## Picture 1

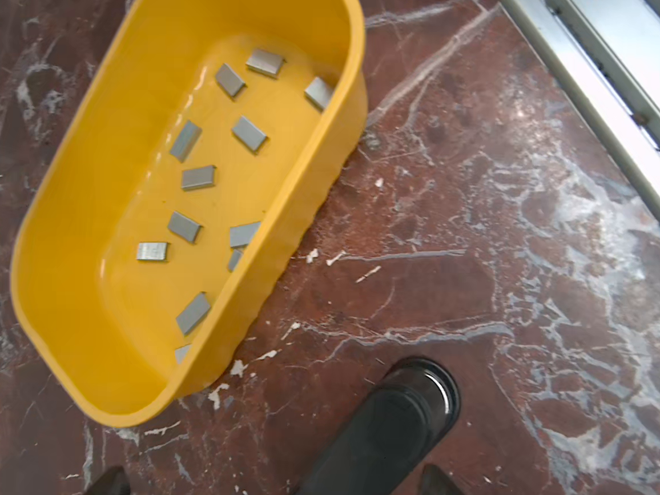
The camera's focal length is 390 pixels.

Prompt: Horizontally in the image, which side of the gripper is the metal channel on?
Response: Right.

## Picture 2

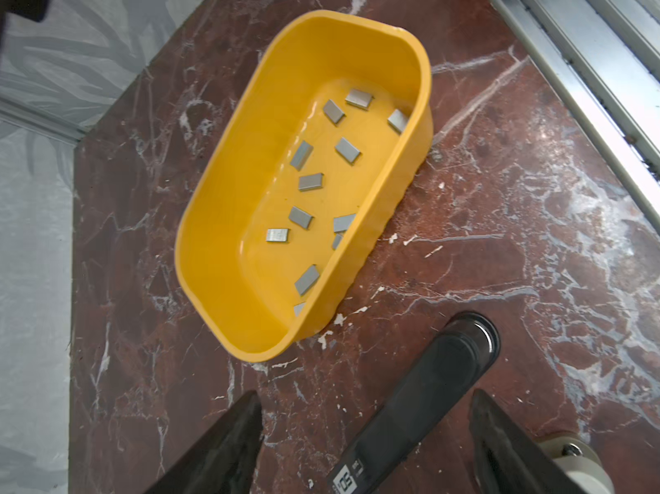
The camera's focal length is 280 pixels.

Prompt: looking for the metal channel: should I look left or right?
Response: Right.

